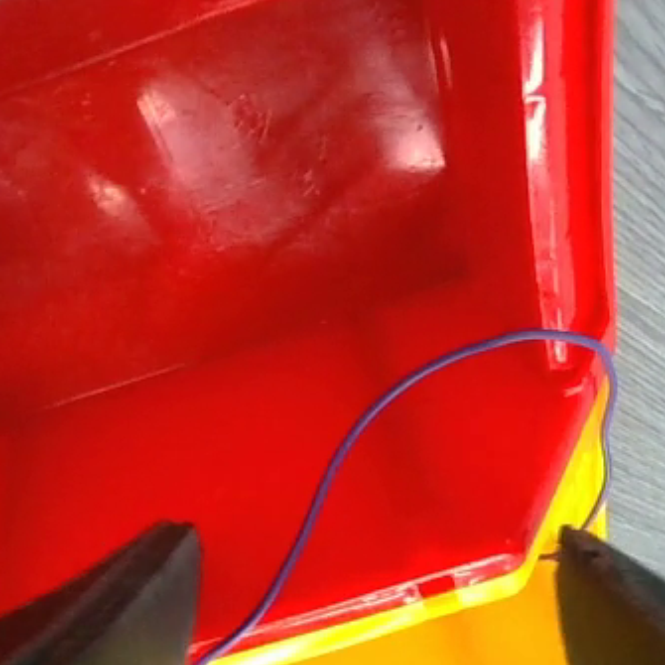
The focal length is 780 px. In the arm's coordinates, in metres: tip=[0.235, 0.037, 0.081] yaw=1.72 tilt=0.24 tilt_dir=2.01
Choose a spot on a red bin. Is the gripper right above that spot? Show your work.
Red bin: pixel (54, 257)
Going straight down, the gripper lands at: (333, 385)
Error right in the image ≈ -0.054 m
Error up in the image ≈ 0.028 m
Image right, in the arm's axes = (cos(yaw), sin(yaw)) = (cos(1.72), sin(1.72)) = (-0.149, 0.989)
Image up, in the arm's axes = (-sin(yaw), cos(yaw)) = (-0.989, -0.149)
Move = error right · image right + error up · image up = -0.054 · (-0.149, 0.989) + 0.028 · (-0.989, -0.149) = (-0.020, -0.058) m
Goal = tip + move = (0.235, 0.037) + (-0.020, -0.058) = (0.215, -0.021) m
Length of the move = √((-0.020)² + (-0.058)²) = 0.061 m
Lined up (within 0.02 m)? 0.061 ≥ 0.02, so no
